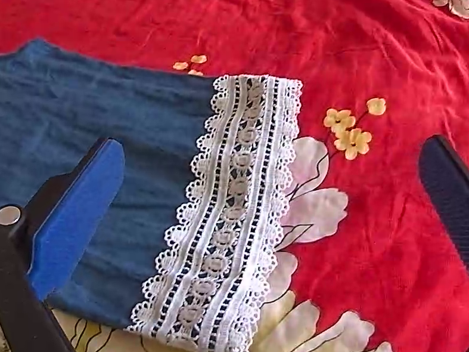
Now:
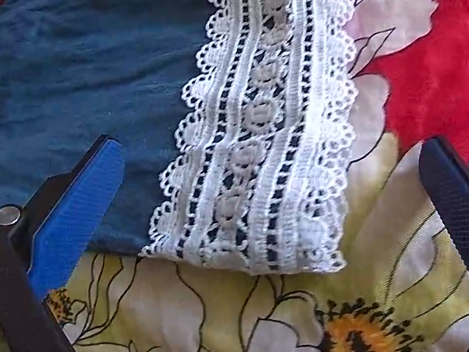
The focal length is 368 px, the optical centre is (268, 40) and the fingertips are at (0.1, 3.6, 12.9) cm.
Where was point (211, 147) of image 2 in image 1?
[180, 276]
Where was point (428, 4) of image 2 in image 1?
[340, 212]
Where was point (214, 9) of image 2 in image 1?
[194, 178]
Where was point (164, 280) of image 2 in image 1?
[131, 346]
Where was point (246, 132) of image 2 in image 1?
[204, 272]
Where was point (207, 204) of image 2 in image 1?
[174, 310]
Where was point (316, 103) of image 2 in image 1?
[251, 267]
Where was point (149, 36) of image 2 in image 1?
[144, 180]
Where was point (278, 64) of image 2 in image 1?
[231, 235]
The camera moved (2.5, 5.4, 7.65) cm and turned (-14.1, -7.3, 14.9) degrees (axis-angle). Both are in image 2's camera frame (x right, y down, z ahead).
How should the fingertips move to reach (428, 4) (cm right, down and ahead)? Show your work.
In image 1: (340, 212)
Lens distortion: too large to triangulate
Depth: about 15.0 cm
Right of the camera: about 7.0 cm
Down from the camera: about -1.6 cm
Offset = (right, down, depth) - fingertips = (7.0, -1.6, 15.0) - (0.1, 3.6, 12.9) = (6.9, -5.2, 2.1) cm
Would the fingertips close on that exact spot? no
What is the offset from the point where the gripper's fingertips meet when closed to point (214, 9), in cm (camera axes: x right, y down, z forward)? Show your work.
In image 1: (194, 178)
Lens distortion: too large to triangulate
Depth: about 17.7 cm
Right of the camera = (x - centre x) * depth / focal length = (214 - 268) * 17.7 / 368 = -2.6 cm
Down from the camera = (y - centre y) * depth / focal length = (9 - 40) * 17.7 / 368 = -1.5 cm
Offset = (right, down, depth) - fingertips = (-2.6, -1.5, 17.7) - (0.1, 3.6, 12.9) = (-2.7, -5.1, 4.8) cm
Would the fingertips close on that exact spot? no
